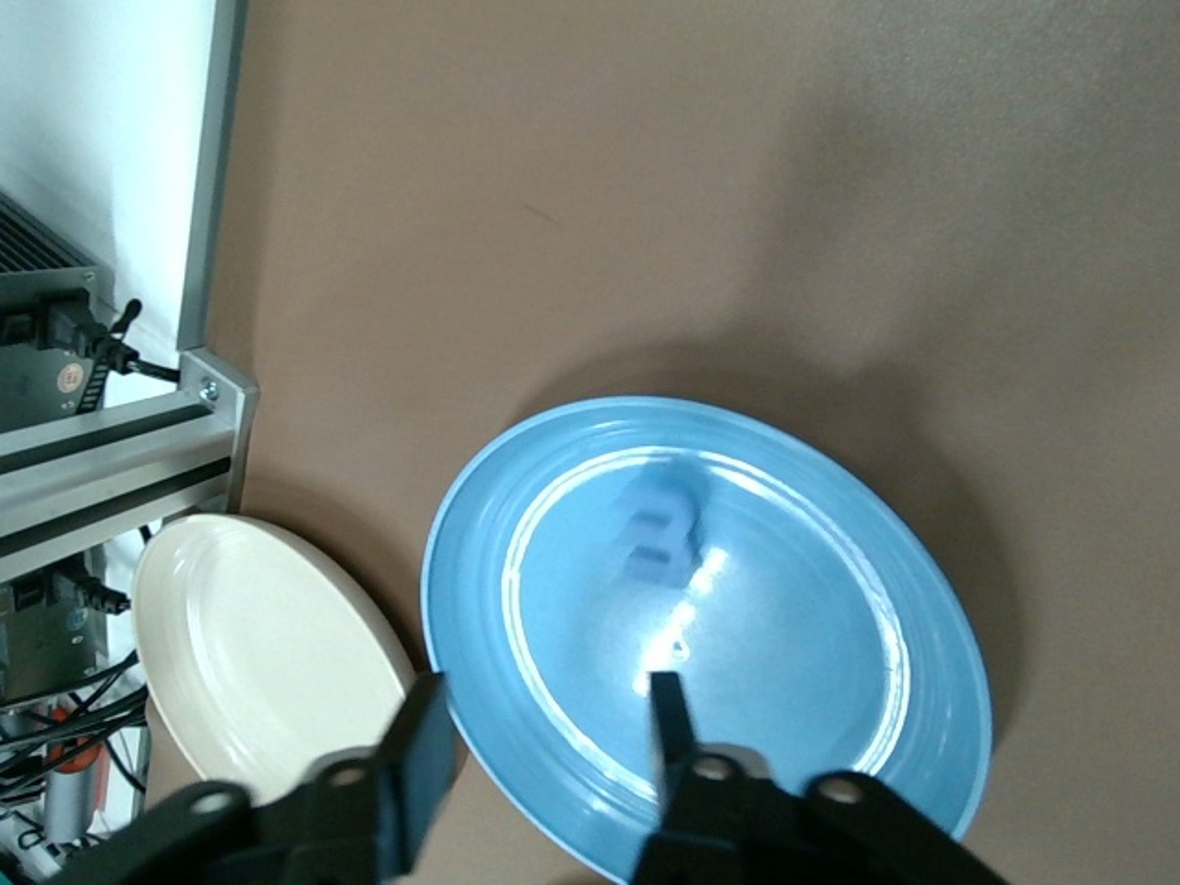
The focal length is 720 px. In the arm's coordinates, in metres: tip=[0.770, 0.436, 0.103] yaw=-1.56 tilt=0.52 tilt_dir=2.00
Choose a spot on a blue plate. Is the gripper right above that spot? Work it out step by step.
Blue plate: at (633, 535)
Going straight down, the gripper lands at: (683, 546)
Error right in the image ~ -0.019 m
Error up in the image ~ -0.001 m
Image right, in the arm's axes = (cos(yaw), sin(yaw)) = (cos(-1.56), sin(-1.56)) = (0.011, -1.000)
Image up, in the arm's axes = (-sin(yaw), cos(yaw)) = (1.000, 0.011)
Move = error right * image right + error up * image up = -0.019 * (0.011, -1.000) + (-0.001) * (1.000, 0.011) = (-0.001, 0.019) m
Goal = tip + move = (0.770, 0.436) + (-0.001, 0.019) = (0.769, 0.455) m
Distance to move = sqrt((-0.001)**2 + 0.019**2) = 0.019 m
Lined up (within 0.02 m)? 0.019 < 0.02, so yes
